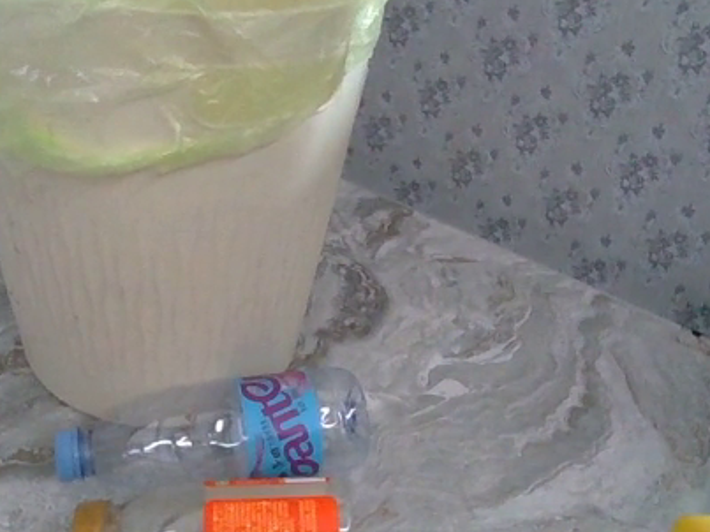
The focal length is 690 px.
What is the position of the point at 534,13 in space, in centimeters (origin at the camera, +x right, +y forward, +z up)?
(17.7, 70.5, 24.9)

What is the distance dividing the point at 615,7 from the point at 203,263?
1.614 feet

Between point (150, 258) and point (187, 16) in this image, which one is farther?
point (150, 258)

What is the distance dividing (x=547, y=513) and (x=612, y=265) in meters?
0.374

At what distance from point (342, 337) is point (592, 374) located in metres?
0.221

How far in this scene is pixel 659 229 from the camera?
0.738 m

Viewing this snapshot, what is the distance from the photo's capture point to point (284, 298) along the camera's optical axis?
1.526 ft

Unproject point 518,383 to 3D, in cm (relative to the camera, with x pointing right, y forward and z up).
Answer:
(13.6, 58.6, -9.8)

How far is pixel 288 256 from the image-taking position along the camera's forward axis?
0.437 m

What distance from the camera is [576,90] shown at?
71.9cm

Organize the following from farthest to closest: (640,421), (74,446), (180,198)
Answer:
1. (640,421)
2. (74,446)
3. (180,198)

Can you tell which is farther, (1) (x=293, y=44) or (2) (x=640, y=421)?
(2) (x=640, y=421)

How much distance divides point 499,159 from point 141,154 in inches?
21.25

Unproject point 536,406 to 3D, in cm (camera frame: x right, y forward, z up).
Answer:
(14.7, 56.8, -11.4)

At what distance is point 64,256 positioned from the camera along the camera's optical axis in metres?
0.380

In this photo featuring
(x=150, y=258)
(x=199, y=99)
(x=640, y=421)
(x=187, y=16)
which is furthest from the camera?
(x=640, y=421)

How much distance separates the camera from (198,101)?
0.317 meters

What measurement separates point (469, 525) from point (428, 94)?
49.8cm

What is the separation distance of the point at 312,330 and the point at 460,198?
32.3 cm

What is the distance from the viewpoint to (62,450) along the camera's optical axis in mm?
398

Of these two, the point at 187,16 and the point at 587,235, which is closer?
the point at 187,16

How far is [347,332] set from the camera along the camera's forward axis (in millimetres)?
599

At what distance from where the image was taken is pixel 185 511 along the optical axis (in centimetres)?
38.1
